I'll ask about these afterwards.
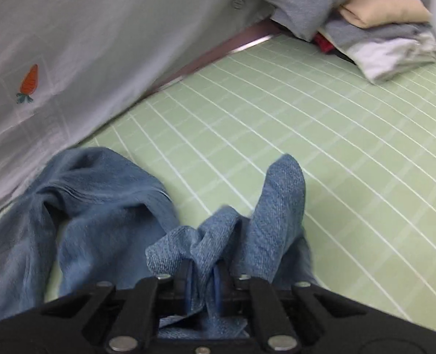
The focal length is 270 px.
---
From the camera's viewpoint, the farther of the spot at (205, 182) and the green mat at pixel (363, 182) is the spot at (205, 182).
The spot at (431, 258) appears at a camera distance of 0.194m.
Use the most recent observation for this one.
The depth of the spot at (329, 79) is 0.403m.
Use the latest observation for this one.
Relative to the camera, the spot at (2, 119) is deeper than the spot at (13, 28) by 0.079m.
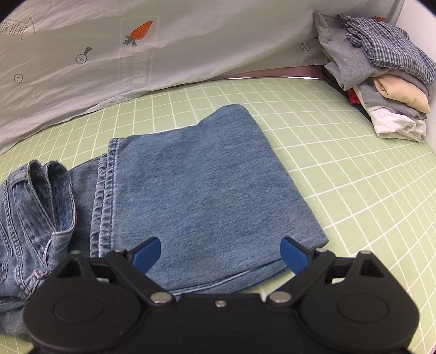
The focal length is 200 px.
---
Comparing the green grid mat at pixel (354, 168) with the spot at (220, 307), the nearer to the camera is the spot at (220, 307).
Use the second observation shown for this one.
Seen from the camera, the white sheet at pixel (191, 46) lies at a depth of 0.355m.
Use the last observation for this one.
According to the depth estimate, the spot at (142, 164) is 0.239m from the camera.
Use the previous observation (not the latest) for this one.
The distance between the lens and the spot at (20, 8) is 0.252m.
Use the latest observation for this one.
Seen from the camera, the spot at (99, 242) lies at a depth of 0.172m.
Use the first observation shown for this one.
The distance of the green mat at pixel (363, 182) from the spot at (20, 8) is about 0.499m.
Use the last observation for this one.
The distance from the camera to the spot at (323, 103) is 0.406m.
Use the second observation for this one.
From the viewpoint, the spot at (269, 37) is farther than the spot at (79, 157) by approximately 0.092m.
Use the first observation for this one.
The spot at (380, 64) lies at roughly 0.347m from the camera.
